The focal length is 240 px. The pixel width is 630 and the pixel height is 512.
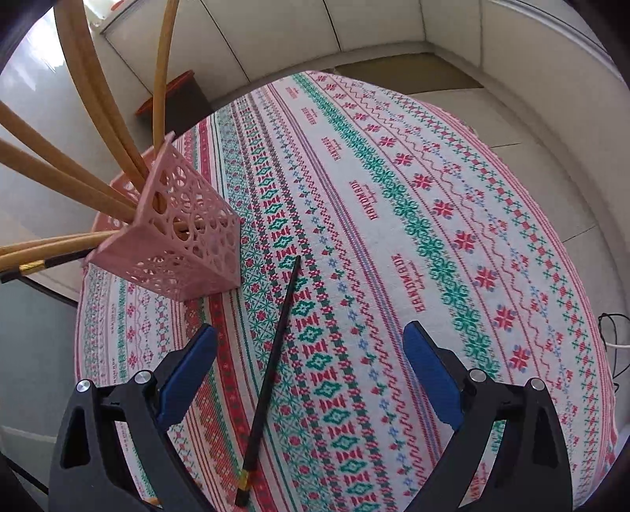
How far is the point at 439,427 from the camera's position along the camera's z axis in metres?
0.10

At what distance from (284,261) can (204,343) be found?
0.09 meters

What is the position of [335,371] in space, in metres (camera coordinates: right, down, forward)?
(0.015, 0.065, 0.132)

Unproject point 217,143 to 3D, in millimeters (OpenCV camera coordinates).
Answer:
(-119, -149, 269)

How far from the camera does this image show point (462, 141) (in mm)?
168

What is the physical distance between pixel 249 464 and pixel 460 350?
155 mm

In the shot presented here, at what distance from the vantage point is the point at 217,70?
2.324ft

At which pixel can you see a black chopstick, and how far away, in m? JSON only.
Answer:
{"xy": [276, 355], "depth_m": 0.146}

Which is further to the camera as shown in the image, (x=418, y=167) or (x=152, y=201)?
(x=418, y=167)

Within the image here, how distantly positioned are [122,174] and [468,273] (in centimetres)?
25.1

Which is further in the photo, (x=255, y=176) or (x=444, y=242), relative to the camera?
(x=255, y=176)

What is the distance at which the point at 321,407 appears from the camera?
125mm

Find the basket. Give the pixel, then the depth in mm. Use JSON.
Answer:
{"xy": [177, 244], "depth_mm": 117}

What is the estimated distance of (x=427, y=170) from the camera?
0.17 metres

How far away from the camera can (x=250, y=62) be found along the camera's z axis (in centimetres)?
71.2

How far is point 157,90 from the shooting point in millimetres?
94

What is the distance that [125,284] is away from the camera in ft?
0.77

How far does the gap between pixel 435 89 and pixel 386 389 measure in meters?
0.88
